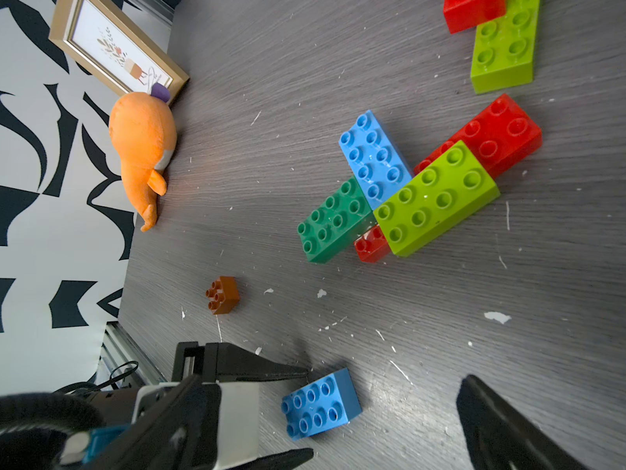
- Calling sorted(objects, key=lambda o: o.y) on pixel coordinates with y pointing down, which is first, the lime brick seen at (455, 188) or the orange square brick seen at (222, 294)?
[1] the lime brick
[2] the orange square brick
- [1]
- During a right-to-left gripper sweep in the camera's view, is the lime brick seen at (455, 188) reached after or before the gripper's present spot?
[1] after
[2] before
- [2]
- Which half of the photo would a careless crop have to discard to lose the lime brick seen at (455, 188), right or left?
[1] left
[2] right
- [2]
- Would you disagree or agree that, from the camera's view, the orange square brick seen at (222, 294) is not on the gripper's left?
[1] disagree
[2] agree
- [1]
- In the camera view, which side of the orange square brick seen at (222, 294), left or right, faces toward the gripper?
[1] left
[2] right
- [2]
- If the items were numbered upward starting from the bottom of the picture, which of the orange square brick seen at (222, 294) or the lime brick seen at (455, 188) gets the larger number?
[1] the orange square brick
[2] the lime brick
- [2]
